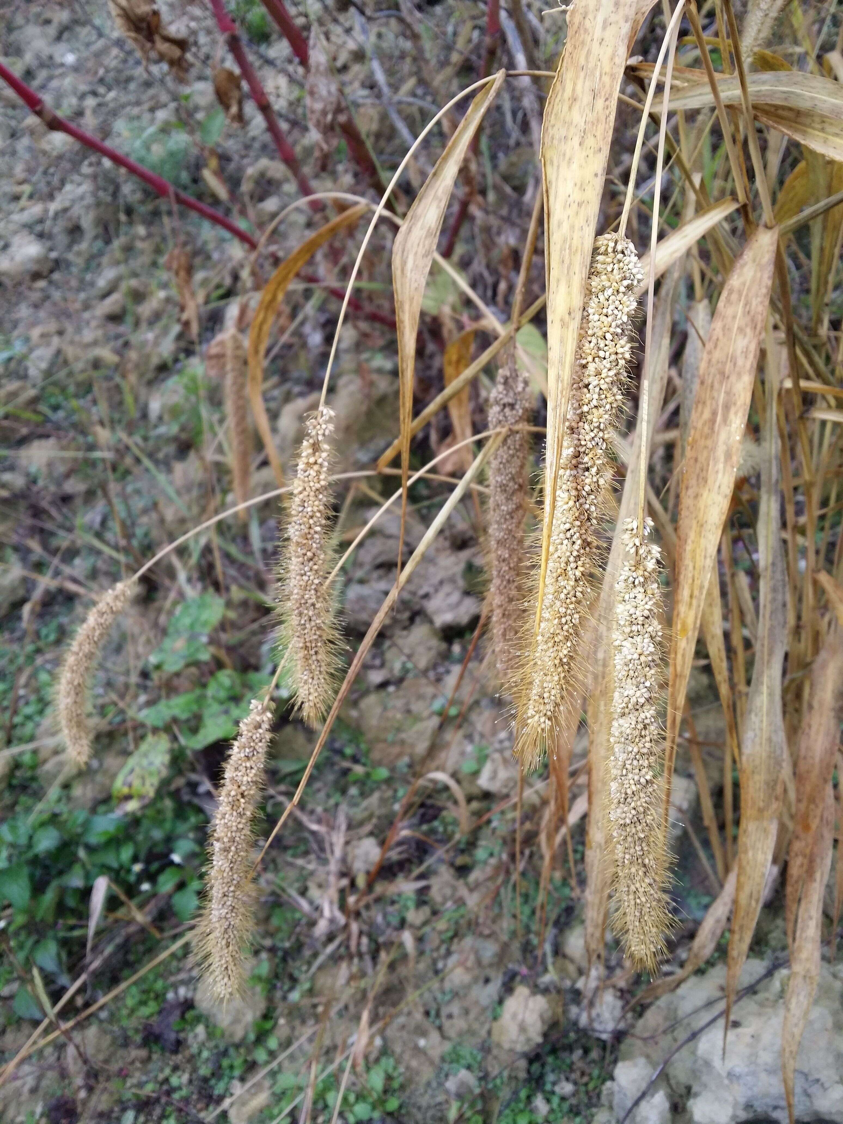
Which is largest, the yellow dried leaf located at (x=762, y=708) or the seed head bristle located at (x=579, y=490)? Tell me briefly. The yellow dried leaf, in real size.
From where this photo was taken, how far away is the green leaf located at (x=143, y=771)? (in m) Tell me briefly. 0.525 meters or so.
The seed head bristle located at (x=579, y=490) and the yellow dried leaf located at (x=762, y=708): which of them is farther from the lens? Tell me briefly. The yellow dried leaf is the farther one.
